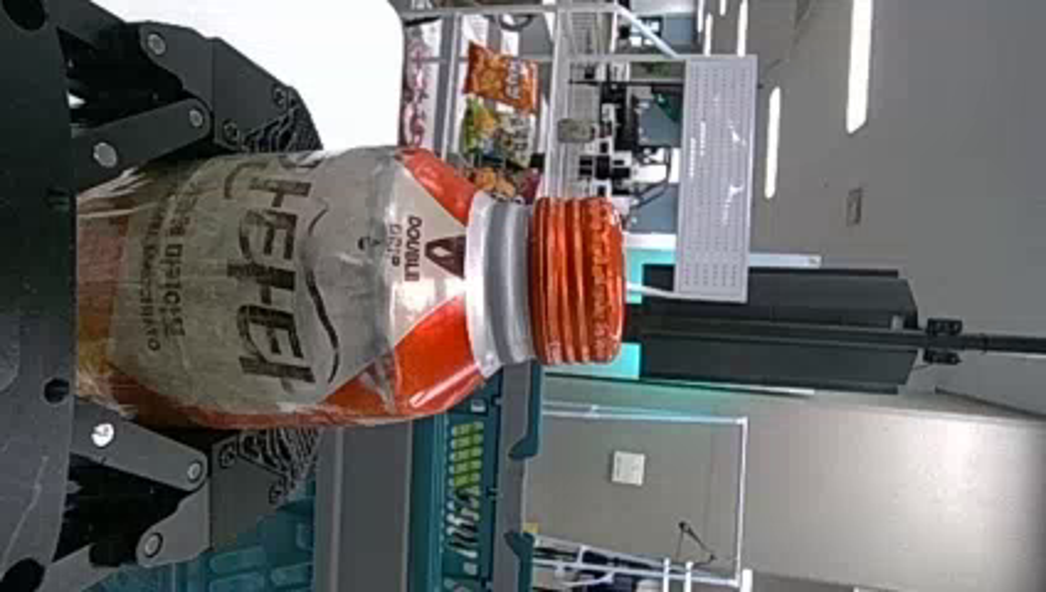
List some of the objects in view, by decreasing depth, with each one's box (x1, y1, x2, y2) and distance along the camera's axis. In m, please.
1. orange snack bag: [466, 42, 540, 113], 1.566 m
2. white perforated panel: [673, 57, 757, 301], 1.479 m

